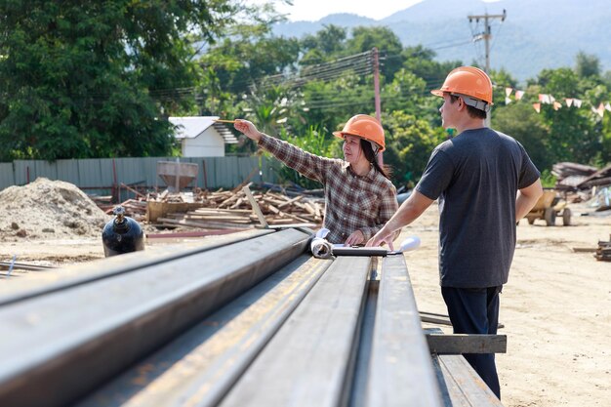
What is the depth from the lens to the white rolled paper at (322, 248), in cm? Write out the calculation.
Edges: (310, 248), (332, 248)
Actual size across the view: about 12.2 cm
Size in the image = 332 - 310 = 22 px
Focal length: about 820 px
Distance = focal length * actual size / size in the image = 820 * 12.2 / 22 = 454.7 cm
